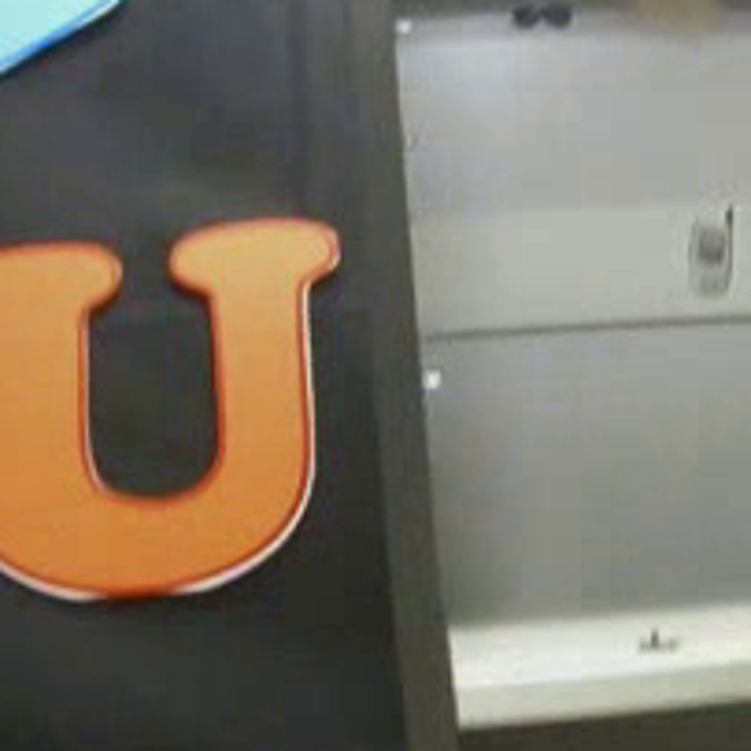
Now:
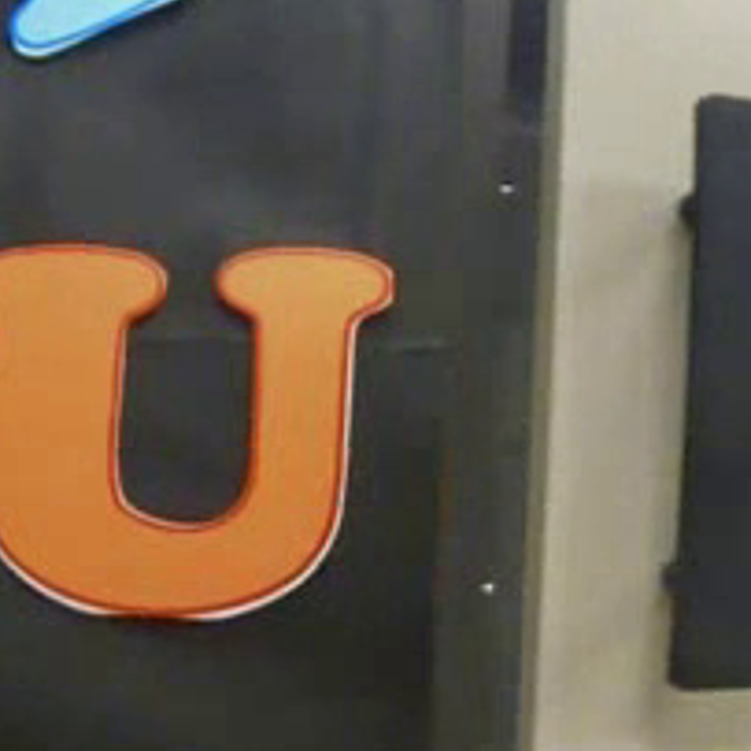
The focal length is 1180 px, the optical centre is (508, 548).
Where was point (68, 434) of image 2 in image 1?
[38, 426]
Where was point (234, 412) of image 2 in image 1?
[198, 385]
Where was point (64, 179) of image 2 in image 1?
[14, 189]
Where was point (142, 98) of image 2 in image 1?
[80, 107]
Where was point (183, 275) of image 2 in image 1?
[136, 262]
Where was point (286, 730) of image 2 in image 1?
[276, 697]
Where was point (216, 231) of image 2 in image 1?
[163, 218]
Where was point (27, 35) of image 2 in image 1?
out of view
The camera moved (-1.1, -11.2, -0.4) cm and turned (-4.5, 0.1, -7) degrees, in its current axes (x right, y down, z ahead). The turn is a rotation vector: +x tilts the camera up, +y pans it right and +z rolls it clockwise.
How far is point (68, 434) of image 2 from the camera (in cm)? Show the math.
In image 1: (38, 426)
Lens distortion: too large to triangulate
Estimated depth ≈ 77.7 cm
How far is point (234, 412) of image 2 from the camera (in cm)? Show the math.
In image 1: (198, 385)
Lens distortion: too large to triangulate
Estimated depth ≈ 78.8 cm
